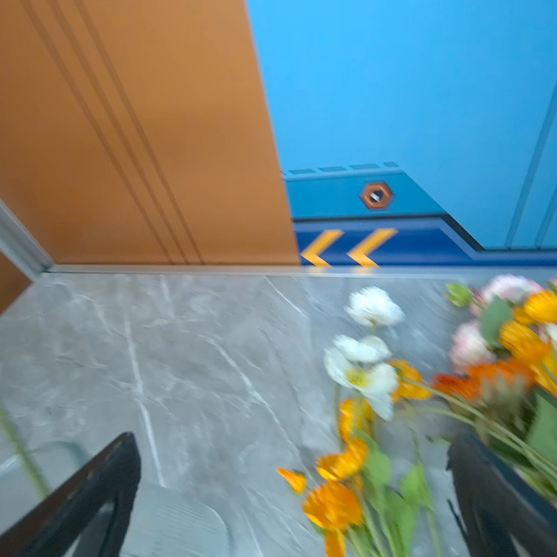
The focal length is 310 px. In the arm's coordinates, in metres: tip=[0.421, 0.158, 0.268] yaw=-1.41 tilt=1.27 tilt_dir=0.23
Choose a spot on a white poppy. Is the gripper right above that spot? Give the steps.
White poppy: pixel (371, 308)
Spot straight below the gripper: (348, 553)
Error right in the image ~ 0.057 m
Error up in the image ~ 0.204 m
Image right, in the arm's axes = (cos(yaw), sin(yaw)) = (cos(-1.41), sin(-1.41)) = (0.160, -0.987)
Image up, in the arm's axes = (-sin(yaw), cos(yaw)) = (0.987, 0.160)
Move = error right * image right + error up * image up = 0.057 * (0.160, -0.987) + 0.204 * (0.987, 0.160) = (0.210, -0.024) m
New position = tip + move = (0.421, 0.158) + (0.210, -0.024) = (0.631, 0.134) m
Distance to move = sqrt(0.210**2 + (-0.024)**2) = 0.211 m
Lined up (within 0.02 m)? 0.211 >= 0.02, so no
